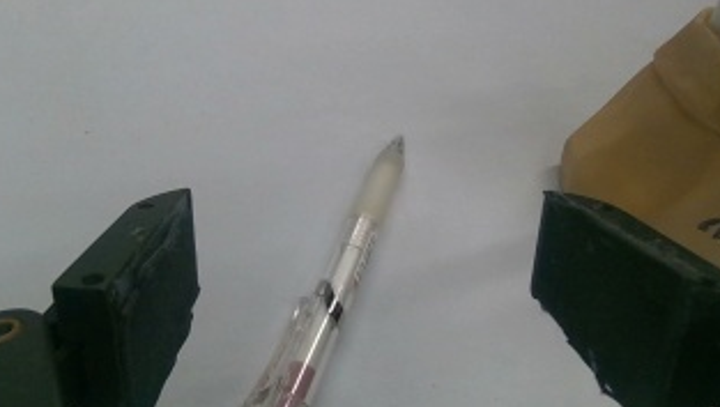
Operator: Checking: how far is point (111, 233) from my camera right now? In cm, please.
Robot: ~7.6 cm
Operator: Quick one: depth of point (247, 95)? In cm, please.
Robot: ~21.7 cm
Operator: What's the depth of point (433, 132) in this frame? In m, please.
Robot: ~0.231 m
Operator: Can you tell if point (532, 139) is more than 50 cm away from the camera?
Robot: no
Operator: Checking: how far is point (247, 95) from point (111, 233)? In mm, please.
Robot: ~150 mm
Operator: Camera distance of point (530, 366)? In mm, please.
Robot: ~163 mm
